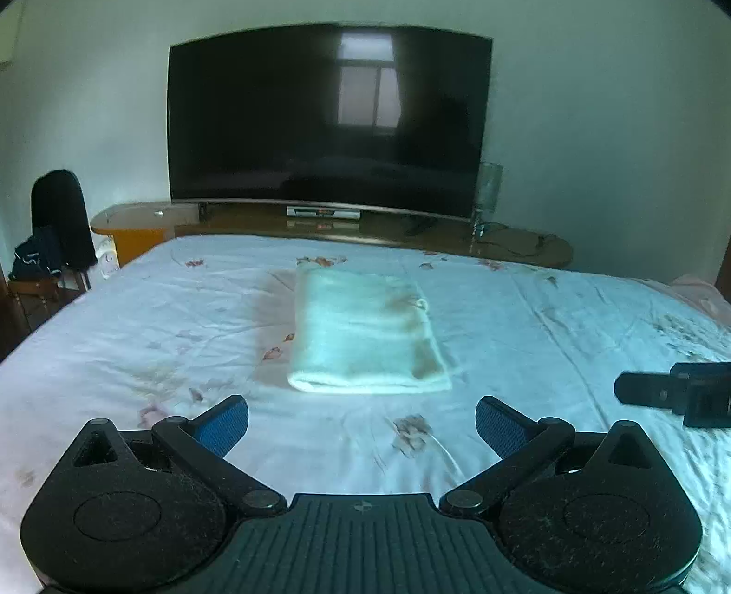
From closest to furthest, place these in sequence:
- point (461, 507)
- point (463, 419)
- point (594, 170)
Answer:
point (461, 507)
point (463, 419)
point (594, 170)

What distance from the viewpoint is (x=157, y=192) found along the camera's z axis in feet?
5.00

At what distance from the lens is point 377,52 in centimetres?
96.0

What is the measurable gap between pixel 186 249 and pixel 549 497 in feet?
2.57

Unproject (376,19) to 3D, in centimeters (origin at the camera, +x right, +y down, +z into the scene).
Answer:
(4.6, -113.9, 108.0)

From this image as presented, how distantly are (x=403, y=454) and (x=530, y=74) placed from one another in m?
1.52

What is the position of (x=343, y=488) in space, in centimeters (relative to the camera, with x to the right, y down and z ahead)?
(-1.8, 16.1, 26.1)

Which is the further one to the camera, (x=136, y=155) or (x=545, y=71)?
(x=136, y=155)

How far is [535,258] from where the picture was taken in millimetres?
1145

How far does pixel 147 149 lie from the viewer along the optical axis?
55.63 inches

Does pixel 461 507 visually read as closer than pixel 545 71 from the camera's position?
Yes

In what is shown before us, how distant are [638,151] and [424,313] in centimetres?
159.9

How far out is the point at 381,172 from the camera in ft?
3.84

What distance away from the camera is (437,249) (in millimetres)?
1101

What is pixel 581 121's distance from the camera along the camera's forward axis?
117.5 cm

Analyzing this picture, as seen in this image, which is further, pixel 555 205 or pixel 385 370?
pixel 555 205

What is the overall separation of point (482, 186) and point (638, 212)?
90.1 centimetres

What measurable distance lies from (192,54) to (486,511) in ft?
4.92

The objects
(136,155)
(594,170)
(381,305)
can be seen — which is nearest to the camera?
(381,305)

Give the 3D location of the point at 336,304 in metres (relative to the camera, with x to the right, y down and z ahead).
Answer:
(-0.039, 0.010, 0.469)

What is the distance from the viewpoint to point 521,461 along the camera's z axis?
0.07 meters

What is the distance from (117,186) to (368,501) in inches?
83.36

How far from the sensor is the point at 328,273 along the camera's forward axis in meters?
0.54
